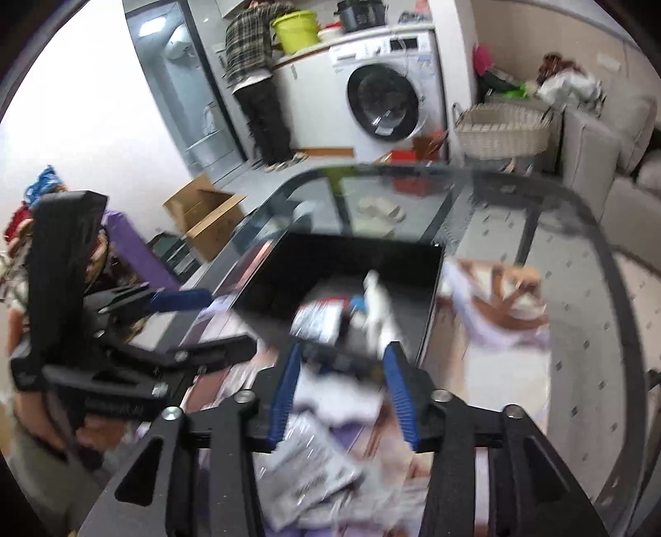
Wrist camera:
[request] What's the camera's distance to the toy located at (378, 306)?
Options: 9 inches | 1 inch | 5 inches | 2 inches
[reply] 9 inches
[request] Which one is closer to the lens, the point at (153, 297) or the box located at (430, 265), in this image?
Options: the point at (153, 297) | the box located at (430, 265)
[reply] the point at (153, 297)
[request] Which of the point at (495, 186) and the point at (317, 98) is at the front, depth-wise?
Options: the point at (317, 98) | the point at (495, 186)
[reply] the point at (495, 186)
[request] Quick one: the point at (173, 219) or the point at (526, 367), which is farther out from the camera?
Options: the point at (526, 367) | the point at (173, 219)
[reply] the point at (173, 219)
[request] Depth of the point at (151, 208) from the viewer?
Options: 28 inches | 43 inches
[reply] 43 inches
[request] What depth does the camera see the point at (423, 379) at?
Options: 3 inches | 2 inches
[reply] 3 inches
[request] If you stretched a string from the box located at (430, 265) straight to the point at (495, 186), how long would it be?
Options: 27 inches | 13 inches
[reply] 13 inches
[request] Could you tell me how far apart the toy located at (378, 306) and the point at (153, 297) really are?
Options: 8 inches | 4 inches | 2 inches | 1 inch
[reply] 8 inches
